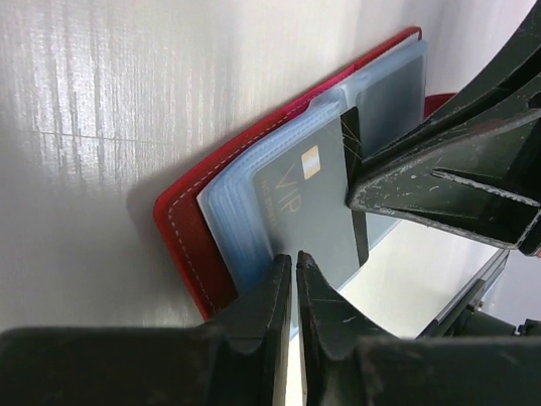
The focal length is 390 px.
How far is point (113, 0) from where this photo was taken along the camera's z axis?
86 mm

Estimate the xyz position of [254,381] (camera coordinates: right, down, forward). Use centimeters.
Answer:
(-0.2, 2.3, 5.1)

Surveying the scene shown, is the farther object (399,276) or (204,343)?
(399,276)

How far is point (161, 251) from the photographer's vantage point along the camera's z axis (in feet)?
0.378

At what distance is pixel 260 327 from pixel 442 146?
4.44 inches

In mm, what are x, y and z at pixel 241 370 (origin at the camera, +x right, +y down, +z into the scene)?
(-3, 19, 45)

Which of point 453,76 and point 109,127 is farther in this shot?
point 453,76

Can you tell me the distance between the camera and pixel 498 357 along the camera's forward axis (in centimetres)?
3.1

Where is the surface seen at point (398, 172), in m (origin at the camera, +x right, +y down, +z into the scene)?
(0.052, -0.012, 0.158)

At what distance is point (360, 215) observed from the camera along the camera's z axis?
0.181 meters

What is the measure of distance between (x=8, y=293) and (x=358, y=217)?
13.6 cm

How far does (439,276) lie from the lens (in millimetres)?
376

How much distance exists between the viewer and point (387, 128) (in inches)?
7.11

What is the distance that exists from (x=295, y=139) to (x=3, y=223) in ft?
0.278

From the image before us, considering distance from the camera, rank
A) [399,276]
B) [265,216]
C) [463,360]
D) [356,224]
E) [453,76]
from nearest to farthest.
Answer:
[463,360]
[265,216]
[356,224]
[453,76]
[399,276]

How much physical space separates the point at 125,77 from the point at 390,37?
5.04 inches

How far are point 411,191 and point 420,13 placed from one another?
3.61 inches

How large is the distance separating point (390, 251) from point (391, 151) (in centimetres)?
10.9

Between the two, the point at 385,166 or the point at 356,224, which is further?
the point at 356,224

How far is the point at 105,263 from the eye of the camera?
10.3 centimetres

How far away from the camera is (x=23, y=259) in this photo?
8.8cm

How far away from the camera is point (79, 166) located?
0.091 metres

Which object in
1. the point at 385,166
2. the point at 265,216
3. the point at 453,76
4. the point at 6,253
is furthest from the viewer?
the point at 453,76
